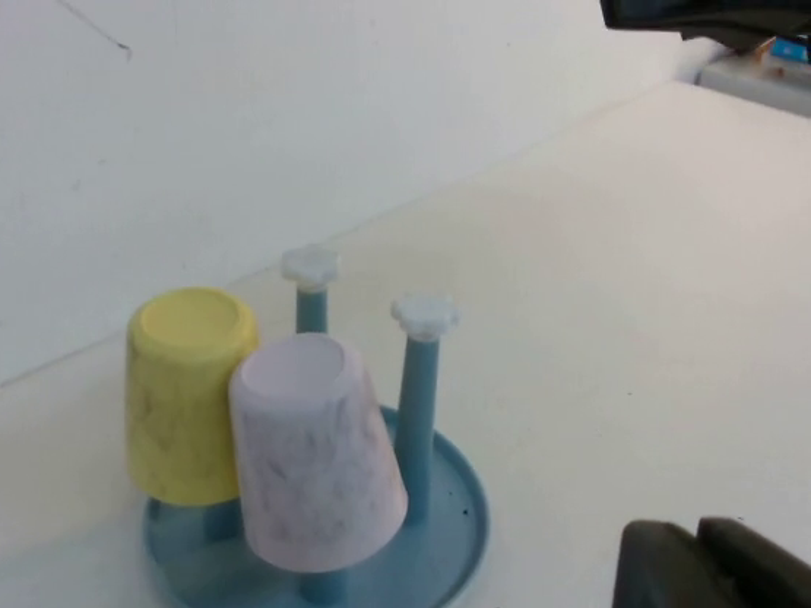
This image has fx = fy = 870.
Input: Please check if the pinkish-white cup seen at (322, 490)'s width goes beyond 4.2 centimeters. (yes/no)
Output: yes
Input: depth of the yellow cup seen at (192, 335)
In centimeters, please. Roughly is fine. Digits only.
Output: 39
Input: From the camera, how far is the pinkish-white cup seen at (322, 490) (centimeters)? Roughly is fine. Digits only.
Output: 37
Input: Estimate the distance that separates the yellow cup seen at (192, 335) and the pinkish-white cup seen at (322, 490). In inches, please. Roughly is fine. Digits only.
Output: 4
